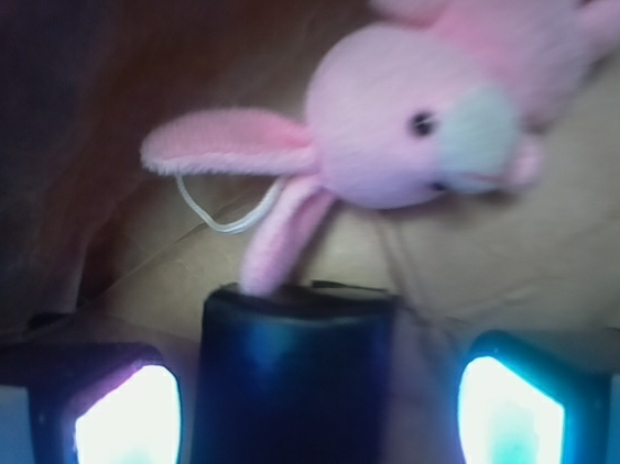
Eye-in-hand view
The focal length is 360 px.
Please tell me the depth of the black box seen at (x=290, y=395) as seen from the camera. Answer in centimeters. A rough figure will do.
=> The depth is 7cm.
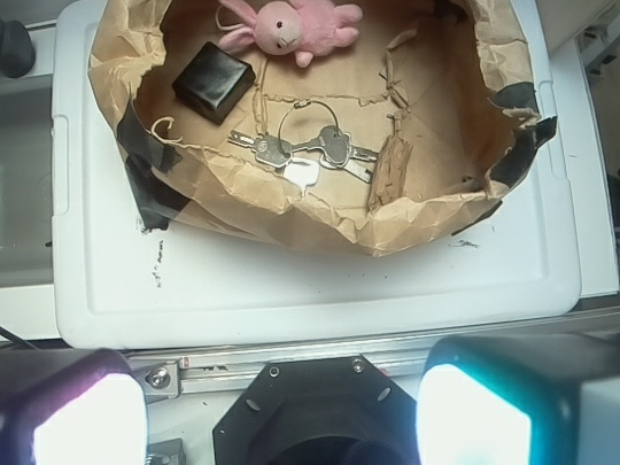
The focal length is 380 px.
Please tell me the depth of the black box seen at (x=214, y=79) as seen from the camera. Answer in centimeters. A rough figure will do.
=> The depth is 27cm.
